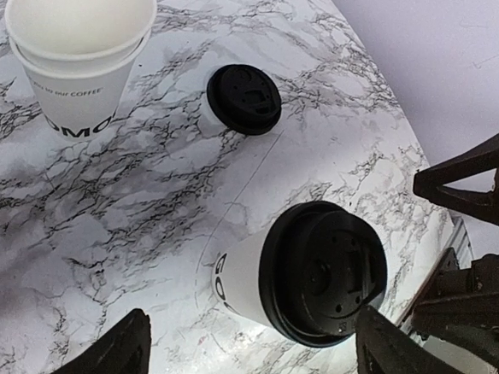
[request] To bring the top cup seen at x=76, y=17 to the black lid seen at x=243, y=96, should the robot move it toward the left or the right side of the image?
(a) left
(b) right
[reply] b
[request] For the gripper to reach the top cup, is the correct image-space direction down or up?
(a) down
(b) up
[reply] b
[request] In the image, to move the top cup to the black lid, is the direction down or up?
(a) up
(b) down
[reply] b
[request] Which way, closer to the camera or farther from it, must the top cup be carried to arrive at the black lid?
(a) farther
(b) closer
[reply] a
